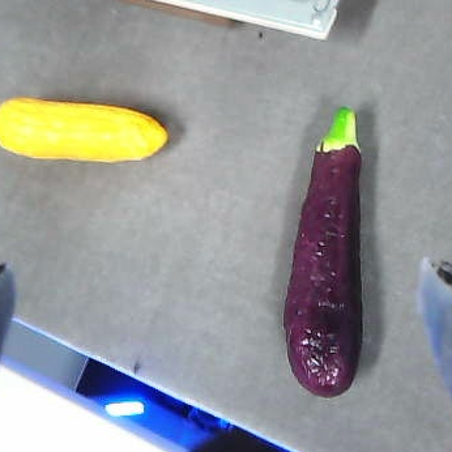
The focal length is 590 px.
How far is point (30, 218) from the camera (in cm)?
44.7
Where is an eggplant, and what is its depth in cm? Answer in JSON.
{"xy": [323, 307], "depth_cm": 33.6}
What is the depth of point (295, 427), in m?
0.36
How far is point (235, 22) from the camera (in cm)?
43.8
